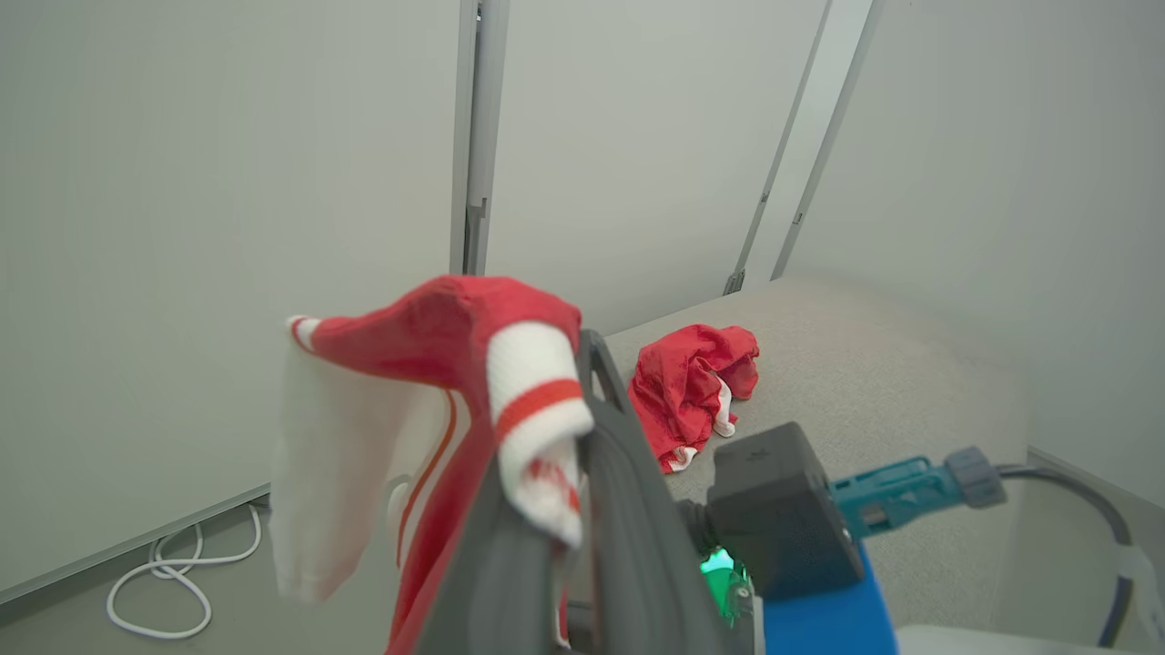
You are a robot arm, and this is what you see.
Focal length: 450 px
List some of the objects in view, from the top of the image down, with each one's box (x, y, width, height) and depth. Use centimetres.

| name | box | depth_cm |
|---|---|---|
| crumpled red cloth | [629, 324, 130, 149] | 47.8 |
| white cable | [106, 505, 155, 135] | 59.9 |

